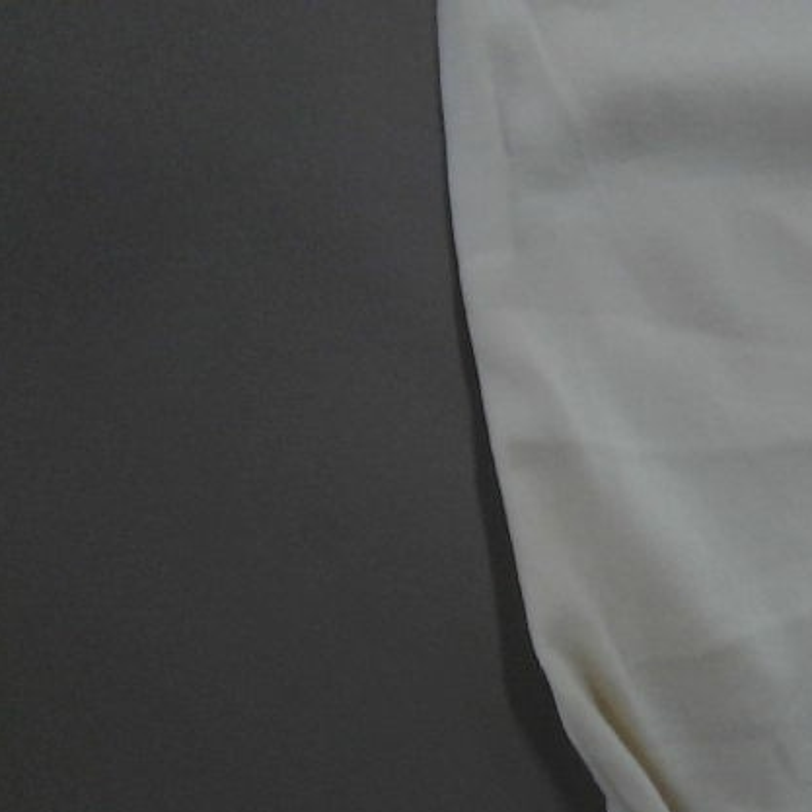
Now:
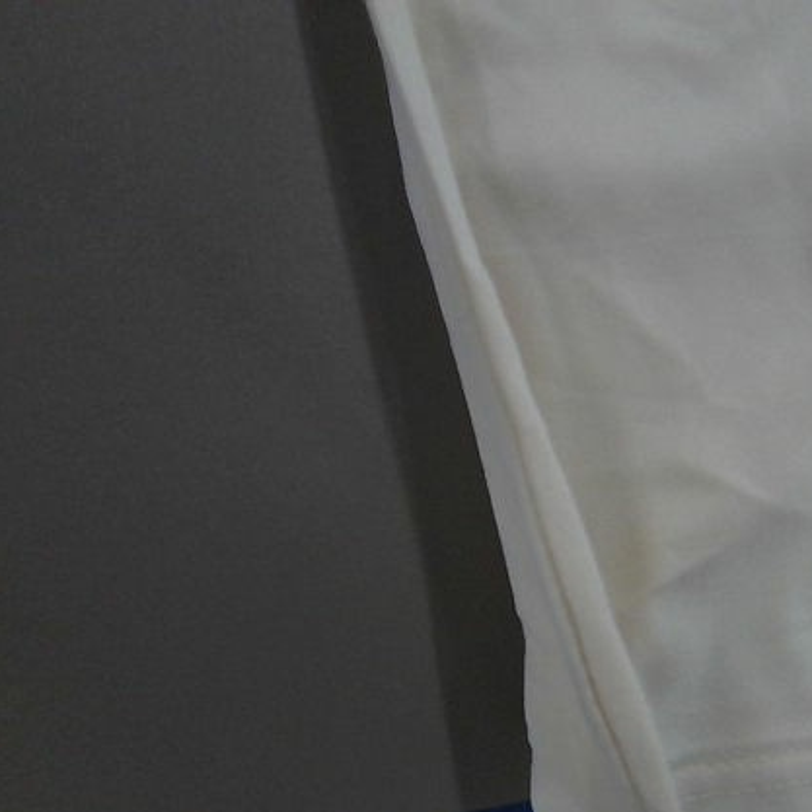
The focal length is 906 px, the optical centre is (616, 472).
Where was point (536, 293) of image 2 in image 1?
[720, 239]
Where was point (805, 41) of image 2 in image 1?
out of view
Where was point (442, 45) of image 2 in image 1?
out of view
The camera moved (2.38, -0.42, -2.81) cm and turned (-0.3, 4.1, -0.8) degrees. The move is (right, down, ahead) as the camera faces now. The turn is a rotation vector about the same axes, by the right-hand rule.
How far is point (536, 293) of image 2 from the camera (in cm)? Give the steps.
Match in image 1: (720, 239)
Lens distortion: small
With the camera's turn undone = (720, 239) rotated by (0.3, -4.1, 0.8) degrees = (658, 236)
Shift in x = 658 − 536 = 122 px
Pixels from centre = 658 − 616 = 42 px
Depth = (focal length × move right − pixels from centre × move ahead) ÷ shift = (906 × 2.38 − 42 × (-2.81)) ÷ 122 = (2156.28 − (-118.02)) ÷ 122 = 2274.3 ÷ 122 = 18.6 cm
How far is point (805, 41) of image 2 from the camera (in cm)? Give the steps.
Match in image 1: out of view, so can't triangulate
Depth by eye ≈ 20.2 cm
